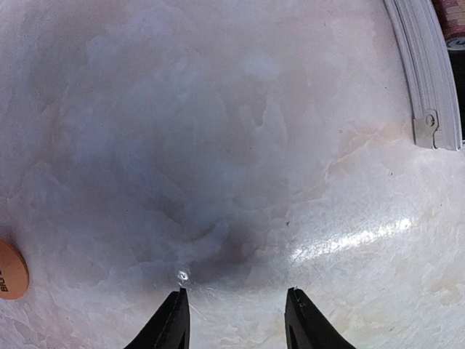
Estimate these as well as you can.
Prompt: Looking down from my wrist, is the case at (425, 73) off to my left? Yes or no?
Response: No.

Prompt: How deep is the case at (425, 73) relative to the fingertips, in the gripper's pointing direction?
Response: 3.9 cm forward.

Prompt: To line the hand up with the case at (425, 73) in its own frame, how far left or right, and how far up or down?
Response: 8.9 cm right and 9.0 cm up.

